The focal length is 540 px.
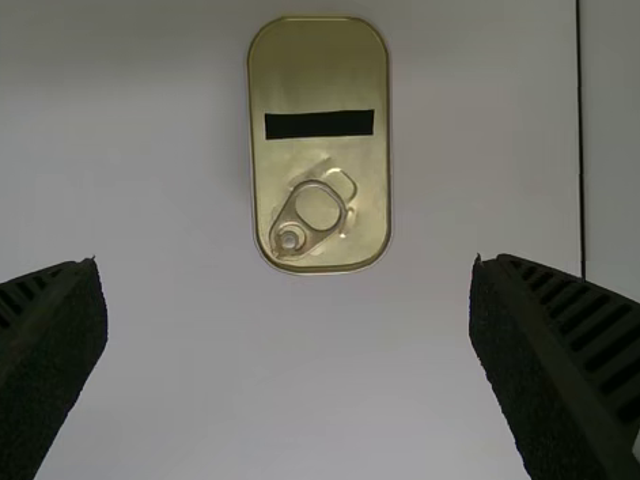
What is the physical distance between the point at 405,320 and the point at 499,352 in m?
0.177

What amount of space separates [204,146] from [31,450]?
186 millimetres

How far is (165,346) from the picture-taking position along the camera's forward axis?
0.872ft

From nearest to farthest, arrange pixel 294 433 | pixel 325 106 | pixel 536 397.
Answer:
pixel 536 397 → pixel 325 106 → pixel 294 433

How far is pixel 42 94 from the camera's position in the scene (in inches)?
9.59

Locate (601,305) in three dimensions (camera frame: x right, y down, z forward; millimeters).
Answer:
(49, 11, 92)

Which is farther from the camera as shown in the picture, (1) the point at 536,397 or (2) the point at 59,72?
(2) the point at 59,72

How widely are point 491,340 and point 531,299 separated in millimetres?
13

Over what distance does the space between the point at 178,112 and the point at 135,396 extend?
0.142 metres

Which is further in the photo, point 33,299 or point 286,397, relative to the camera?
point 286,397

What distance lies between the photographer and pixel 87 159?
0.250 meters

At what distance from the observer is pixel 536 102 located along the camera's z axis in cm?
26.4

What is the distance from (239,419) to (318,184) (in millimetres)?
136

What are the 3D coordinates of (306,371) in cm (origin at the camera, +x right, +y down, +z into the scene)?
(-0.7, 6.8, 27.4)

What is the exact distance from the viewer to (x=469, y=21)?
256 mm

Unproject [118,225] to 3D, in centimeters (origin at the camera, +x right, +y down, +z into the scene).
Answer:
(-9.6, -0.7, 25.5)

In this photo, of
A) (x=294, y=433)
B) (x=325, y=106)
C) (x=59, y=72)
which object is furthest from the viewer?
(x=294, y=433)

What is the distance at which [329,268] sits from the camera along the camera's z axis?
21.7 cm

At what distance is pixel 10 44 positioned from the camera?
0.240 m

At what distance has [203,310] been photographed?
0.265m

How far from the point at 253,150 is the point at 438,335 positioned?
139 mm

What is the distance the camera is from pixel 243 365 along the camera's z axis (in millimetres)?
271
